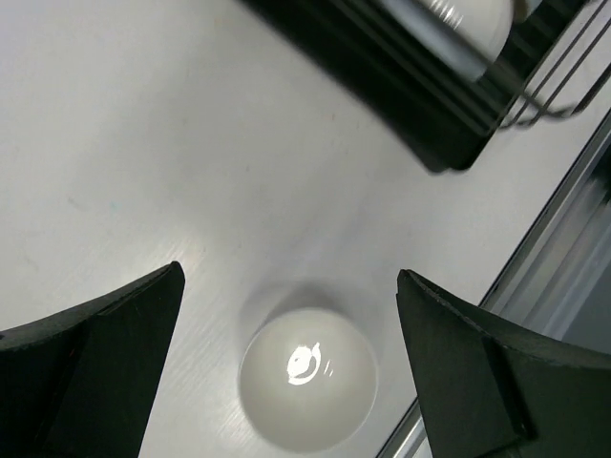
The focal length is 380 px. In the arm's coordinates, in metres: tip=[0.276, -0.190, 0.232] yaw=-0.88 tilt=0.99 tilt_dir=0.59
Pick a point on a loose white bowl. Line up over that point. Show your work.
Loose white bowl: at (307, 377)
Going straight down, the gripper lands at: (263, 272)
Error right in the picture ~ 0.046 m
Error up in the picture ~ -0.103 m
Picture right, in the arm's axes = (cos(yaw), sin(yaw)) = (cos(-0.88), sin(-0.88)) = (0.637, -0.771)
Picture up, in the arm's axes = (-sin(yaw), cos(yaw)) = (0.771, 0.637)
Move = error right * picture right + error up * picture up = 0.046 * (0.637, -0.771) + (-0.103) * (0.771, 0.637) = (-0.050, -0.101) m
New position = tip + move = (0.276, -0.190) + (-0.050, -0.101) = (0.226, -0.291) m
Length of the move = sqrt((-0.050)**2 + (-0.101)**2) = 0.113 m
Lined up already (within 0.02 m)? 0.113 >= 0.02, so no
